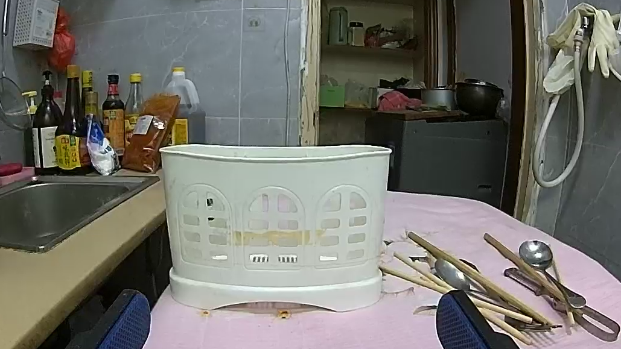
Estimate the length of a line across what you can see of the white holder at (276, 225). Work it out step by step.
Real size ≈ 17.7 cm
Edge pixels: (167, 228), (383, 228)
Size in the image = 383 - 167 = 216 px
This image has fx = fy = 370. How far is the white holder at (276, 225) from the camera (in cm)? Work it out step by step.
Distance = focal length · real size / size in the image = 370 · 17.7 / 216 = 30.3 cm
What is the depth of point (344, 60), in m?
2.189
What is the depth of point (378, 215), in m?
0.293
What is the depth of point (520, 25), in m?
0.945
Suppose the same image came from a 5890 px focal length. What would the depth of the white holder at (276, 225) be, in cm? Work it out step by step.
Distance = focal length · real size / size in the image = 5890 · 17.7 / 216 = 482.7 cm
